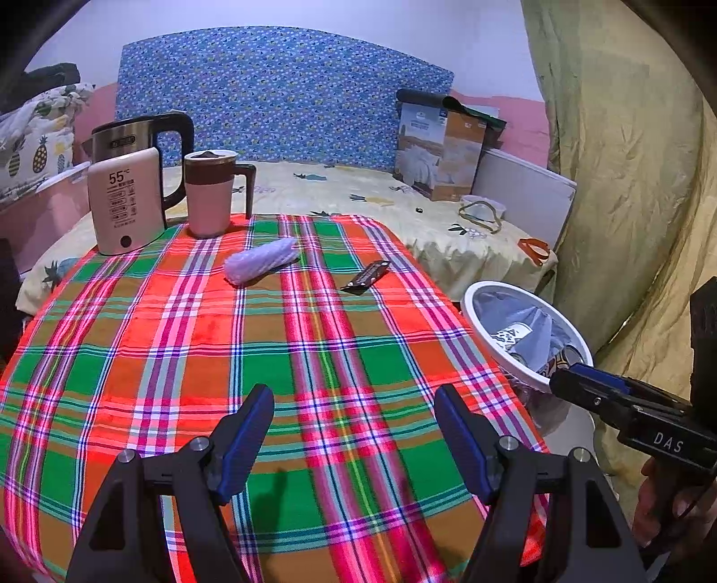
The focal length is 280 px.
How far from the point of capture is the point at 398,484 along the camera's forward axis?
0.16 m

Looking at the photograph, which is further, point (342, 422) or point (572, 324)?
point (572, 324)

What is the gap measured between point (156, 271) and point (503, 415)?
441mm

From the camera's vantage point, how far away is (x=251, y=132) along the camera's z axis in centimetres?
113.3

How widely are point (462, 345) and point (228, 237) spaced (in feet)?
1.24

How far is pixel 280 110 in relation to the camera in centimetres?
111.2

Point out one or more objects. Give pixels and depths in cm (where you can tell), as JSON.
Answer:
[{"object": "plaid tablecloth", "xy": [269, 359], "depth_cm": 23.1}, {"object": "green curtain", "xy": [628, 202]}, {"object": "pink mug", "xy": [211, 195], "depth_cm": 35.2}, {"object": "dark snack wrapper", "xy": [366, 277], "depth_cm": 35.3}, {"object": "pink kettle", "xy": [126, 202]}, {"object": "white foam sleeve", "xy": [262, 261], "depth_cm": 31.5}]

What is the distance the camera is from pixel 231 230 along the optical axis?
1.390 feet

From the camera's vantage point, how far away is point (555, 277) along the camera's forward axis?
100.2cm

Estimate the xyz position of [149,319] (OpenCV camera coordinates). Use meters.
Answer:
(-0.216, 0.006, 0.231)

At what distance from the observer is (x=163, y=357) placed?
20.3 centimetres

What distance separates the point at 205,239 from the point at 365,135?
4.477ft

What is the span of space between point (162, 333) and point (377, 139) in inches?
63.11

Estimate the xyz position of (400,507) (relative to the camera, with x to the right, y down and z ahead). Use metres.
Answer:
(0.030, 0.128, 0.148)

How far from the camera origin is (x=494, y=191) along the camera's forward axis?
4.171ft

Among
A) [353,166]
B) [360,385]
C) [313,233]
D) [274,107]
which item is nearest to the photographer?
[360,385]

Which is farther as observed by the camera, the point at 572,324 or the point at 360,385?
the point at 572,324

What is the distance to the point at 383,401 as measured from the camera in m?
0.22
